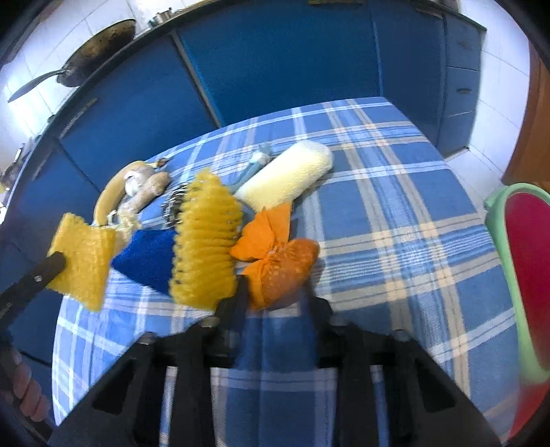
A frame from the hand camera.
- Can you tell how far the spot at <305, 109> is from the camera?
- Roughly 27.8 centimeters from the viewpoint.
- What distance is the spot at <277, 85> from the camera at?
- It's 40.3 centimeters away.
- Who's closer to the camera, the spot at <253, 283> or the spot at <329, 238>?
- That's the spot at <253, 283>.
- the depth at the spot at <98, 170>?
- The camera is 39.2 centimeters from the spot at <98, 170>.
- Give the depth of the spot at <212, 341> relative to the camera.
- Depth: 7.1 centimeters.
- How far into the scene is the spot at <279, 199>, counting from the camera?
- 15.8 centimeters.
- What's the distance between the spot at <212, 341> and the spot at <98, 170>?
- Approximately 57.1 centimeters.
